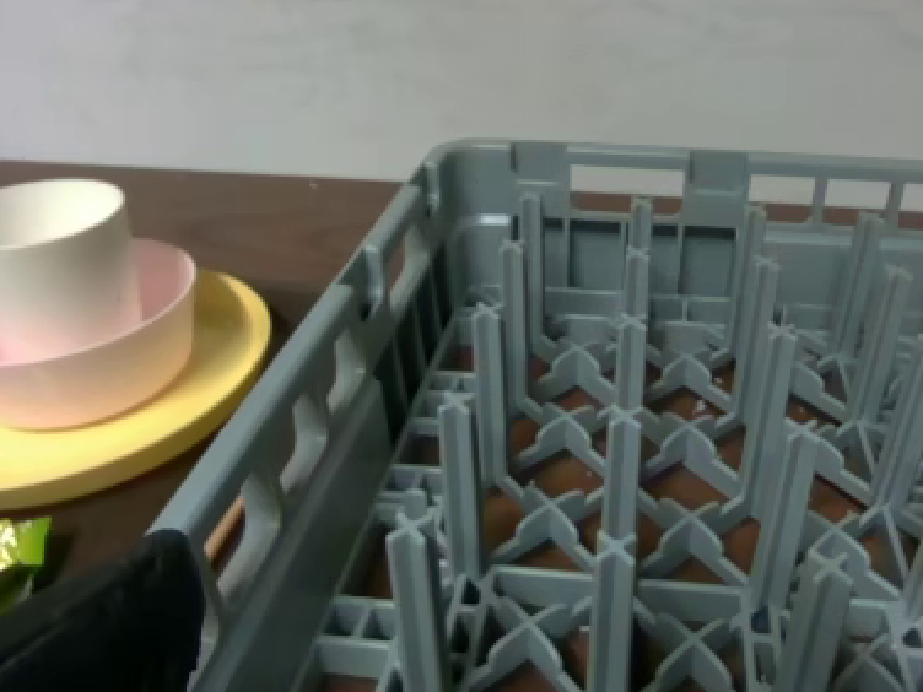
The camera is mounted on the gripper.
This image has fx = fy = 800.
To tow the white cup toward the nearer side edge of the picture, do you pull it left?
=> yes
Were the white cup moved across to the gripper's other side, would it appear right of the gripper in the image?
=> yes
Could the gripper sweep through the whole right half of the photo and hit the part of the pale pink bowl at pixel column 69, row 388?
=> no
